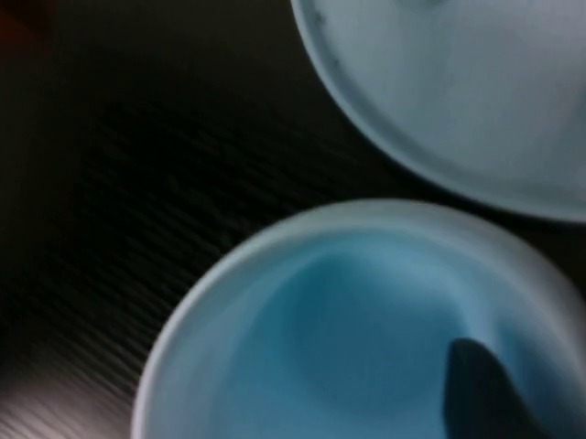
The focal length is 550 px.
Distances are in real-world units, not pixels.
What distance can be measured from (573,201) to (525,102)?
0.112ft

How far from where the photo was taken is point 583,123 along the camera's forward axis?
0.558ft

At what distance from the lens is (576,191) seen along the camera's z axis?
16.9 centimetres

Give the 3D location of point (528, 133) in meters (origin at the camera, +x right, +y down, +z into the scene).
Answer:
(0.076, -0.029, 0.174)

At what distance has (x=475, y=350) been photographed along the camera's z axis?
0.11 meters

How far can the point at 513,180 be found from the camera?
6.83 inches

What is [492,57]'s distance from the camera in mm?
179

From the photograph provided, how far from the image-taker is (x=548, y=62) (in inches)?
6.90

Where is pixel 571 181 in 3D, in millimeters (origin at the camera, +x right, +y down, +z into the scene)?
(87, -14, 170)

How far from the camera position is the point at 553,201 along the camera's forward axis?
17.0cm

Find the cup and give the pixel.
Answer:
[339, 320]

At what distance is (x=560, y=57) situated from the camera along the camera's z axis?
17.5 centimetres

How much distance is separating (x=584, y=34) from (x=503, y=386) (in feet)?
0.43
